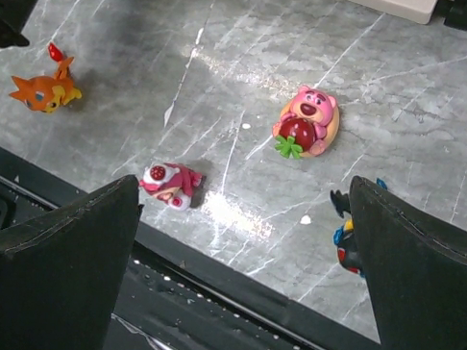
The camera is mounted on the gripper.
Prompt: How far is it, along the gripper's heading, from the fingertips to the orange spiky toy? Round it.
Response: 20 centimetres

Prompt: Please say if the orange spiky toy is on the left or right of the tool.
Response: left

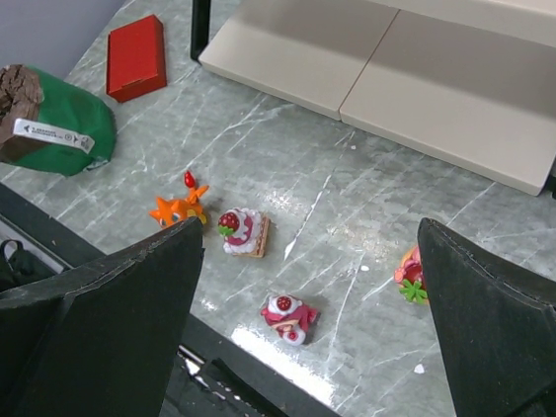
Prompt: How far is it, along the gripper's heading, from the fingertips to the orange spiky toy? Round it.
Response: 16 centimetres

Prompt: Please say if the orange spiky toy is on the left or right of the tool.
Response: left

